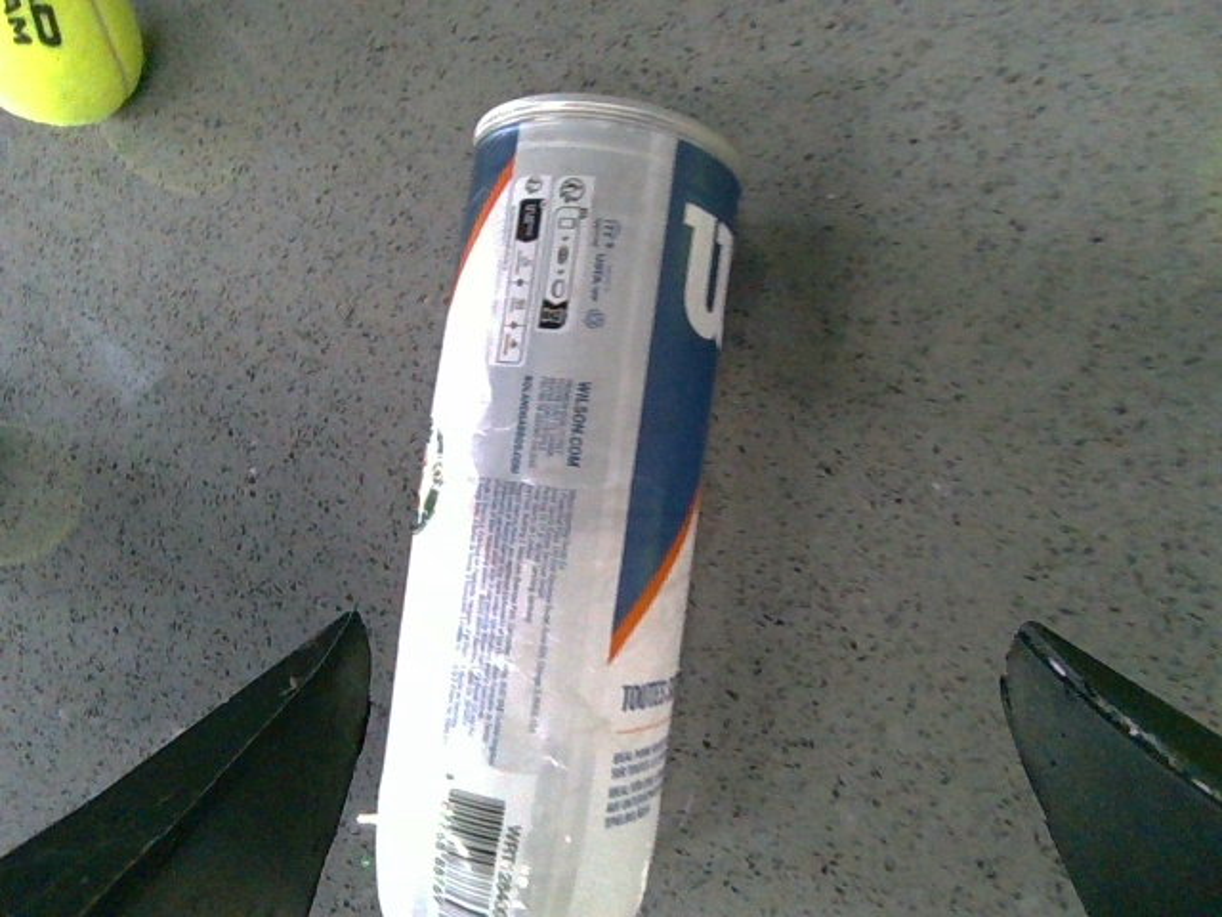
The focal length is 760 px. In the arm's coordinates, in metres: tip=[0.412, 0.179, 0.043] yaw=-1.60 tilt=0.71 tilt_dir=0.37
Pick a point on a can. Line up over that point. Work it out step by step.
Can: at (545, 602)
Where the gripper would land: (776, 597)
Gap right in the image ≈ -0.045 m
Gap up in the image ≈ 0.001 m
Image right, in the arm's axes = (cos(yaw), sin(yaw)) = (cos(-1.60), sin(-1.60)) = (-0.029, -1.000)
Image up, in the arm's axes = (-sin(yaw), cos(yaw)) = (1.000, -0.029)
Move = gap right × image right + gap up × image up = -0.045 × (-0.029, -1.000) + 0.001 × (1.000, -0.029) = (0.002, 0.045) m
New position = tip + move = (0.412, 0.179) + (0.002, 0.045) = (0.414, 0.224) m
Distance to move = √(0.002² + 0.045²) = 0.045 m
Lined up already (within 0.02 m)? 0.045 ≥ 0.02, so no
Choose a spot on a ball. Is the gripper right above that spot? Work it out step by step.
Ball: at (69, 52)
Where the gripper would land: (776, 597)
Gap right in the image ≈ -0.251 m
Gap up in the image ≈ 0.194 m
Image right, in the arm's axes = (cos(yaw), sin(yaw)) = (cos(-1.60), sin(-1.60)) = (-0.029, -1.000)
Image up, in the arm's axes = (-sin(yaw), cos(yaw)) = (1.000, -0.029)
Move = gap right × image right + gap up × image up = -0.251 × (-0.029, -1.000) + 0.194 × (1.000, -0.029) = (0.201, 0.245) m
New position = tip + move = (0.412, 0.179) + (0.201, 0.245) = (0.613, 0.424) m
Distance to move = √(0.201² + 0.245²) = 0.317 m
Lined up (within 0.02 m)? 0.317 ≥ 0.02, so no
